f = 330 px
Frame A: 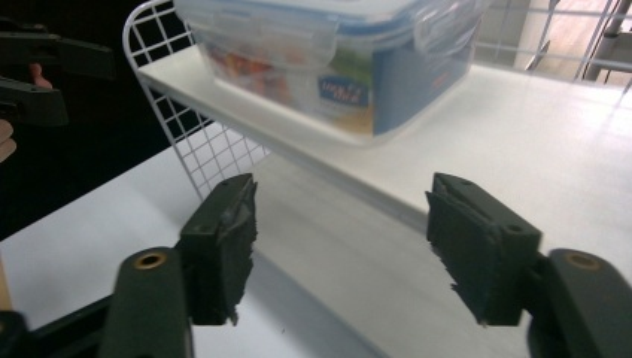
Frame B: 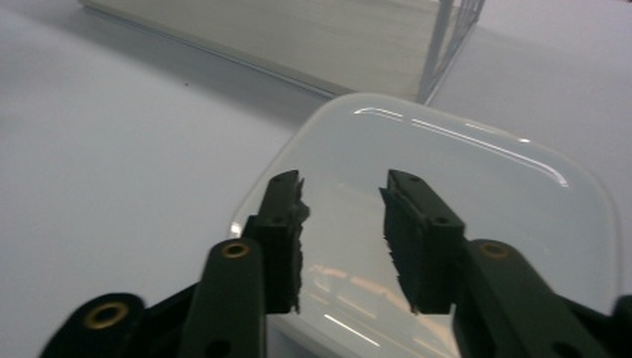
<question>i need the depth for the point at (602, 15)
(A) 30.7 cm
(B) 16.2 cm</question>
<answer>(A) 30.7 cm</answer>
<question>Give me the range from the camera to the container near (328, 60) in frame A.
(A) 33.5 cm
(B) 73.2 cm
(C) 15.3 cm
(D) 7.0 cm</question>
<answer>(C) 15.3 cm</answer>
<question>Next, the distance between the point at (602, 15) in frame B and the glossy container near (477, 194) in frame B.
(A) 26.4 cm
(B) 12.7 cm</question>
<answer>(A) 26.4 cm</answer>
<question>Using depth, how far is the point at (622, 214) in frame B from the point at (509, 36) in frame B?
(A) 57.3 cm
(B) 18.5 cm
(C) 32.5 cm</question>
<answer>(B) 18.5 cm</answer>
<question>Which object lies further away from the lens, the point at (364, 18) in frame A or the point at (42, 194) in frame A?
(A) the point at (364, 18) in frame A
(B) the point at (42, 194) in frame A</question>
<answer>(B) the point at (42, 194) in frame A</answer>
